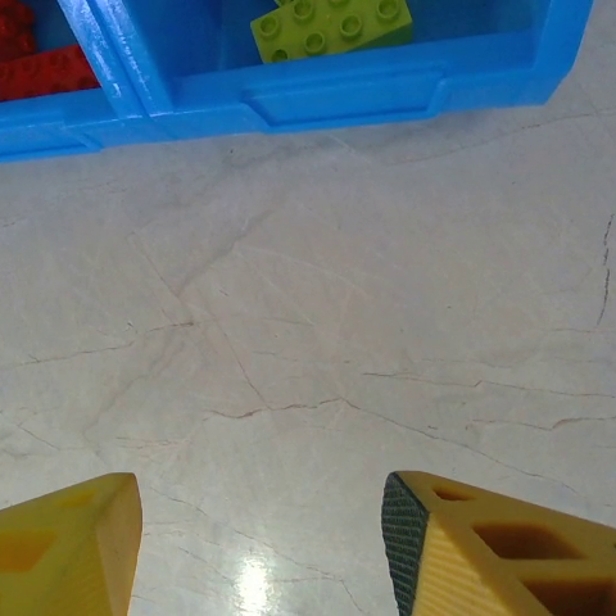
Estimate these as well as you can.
If I'm the end effector, what's the offset to the lime-green lego @ (304, 28) from my fingertips, in centimeters? Return JSON. Use signs: + is left and down and forward.
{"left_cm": -2.0, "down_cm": -8.6, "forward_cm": 18.4}

The blue tray @ (181, 73) — how far ahead of the fingertips along the approach axis, in centimeters? Return JSON.
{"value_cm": 16.6}

wrist view, how much up or down to line the jaws with the blue tray @ (181, 73), in centimeters? Return JSON. Use signs: + is down.
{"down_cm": -6.8}

Test item: indicate whether the blue tray @ (181, 73) is located left or right of the gripper. Return JSON.
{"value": "left"}

